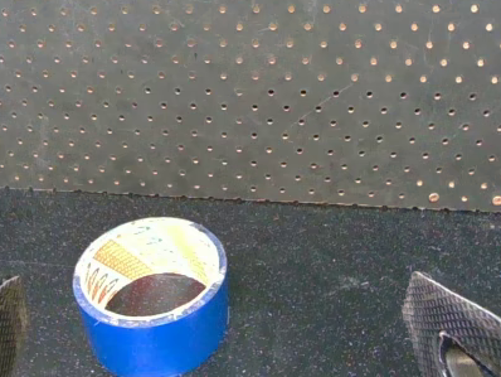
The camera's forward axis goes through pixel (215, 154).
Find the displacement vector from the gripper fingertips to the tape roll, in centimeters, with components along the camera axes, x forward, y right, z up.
(20.1, -4.9, -6.2)
